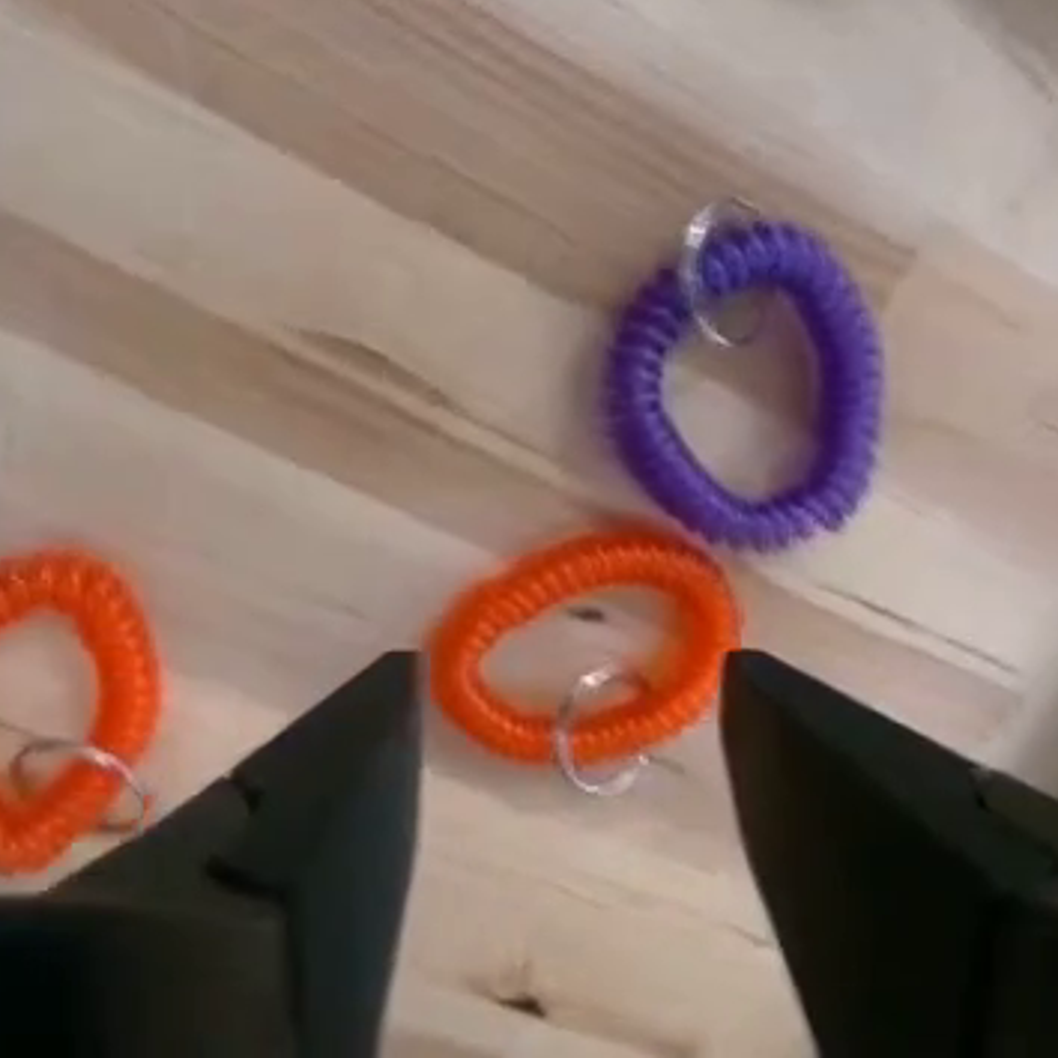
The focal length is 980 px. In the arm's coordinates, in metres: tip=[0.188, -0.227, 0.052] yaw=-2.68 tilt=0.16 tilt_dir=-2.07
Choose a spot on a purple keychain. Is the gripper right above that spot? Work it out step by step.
Purple keychain: at (745, 387)
Spot straight below the gripper: (500, 529)
Gap right in the image ~ 0.043 m
Gap up in the image ~ 0.024 m
Image right, in the arm's axes = (cos(yaw), sin(yaw)) = (cos(-2.68), sin(-2.68)) = (-0.895, -0.445)
Image up, in the arm's axes = (-sin(yaw), cos(yaw)) = (0.445, -0.895)
Move = gap right * image right + gap up * image up = 0.043 * (-0.895, -0.445) + 0.024 * (0.445, -0.895) = (-0.028, -0.041) m
Goal = tip + move = (0.188, -0.227) + (-0.028, -0.041) = (0.160, -0.268) m
Length of the move = sqrt((-0.028)**2 + (-0.041)**2) = 0.050 m
Lined up (within 0.02 m)? 0.050 >= 0.02, so no
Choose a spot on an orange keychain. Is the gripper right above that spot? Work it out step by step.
Orange keychain: at (587, 647)
Spot straight below the gripper: (500, 529)
Gap right in the image ~ 0.016 m
Gap up in the image ~ -0.024 m
Image right, in the arm's axes = (cos(yaw), sin(yaw)) = (cos(-2.68), sin(-2.68)) = (-0.895, -0.445)
Image up, in the arm's axes = (-sin(yaw), cos(yaw)) = (0.445, -0.895)
Move = gap right * image right + gap up * image up = 0.016 * (-0.895, -0.445) + (-0.024) * (0.445, -0.895) = (-0.025, 0.014) m
Goal = tip + move = (0.188, -0.227) + (-0.025, 0.014) = (0.163, -0.213) m
Length of the move = sqrt((-0.025)**2 + 0.014**2) = 0.029 m
Lined up (within 0.02 m)? 0.029 >= 0.02, so no
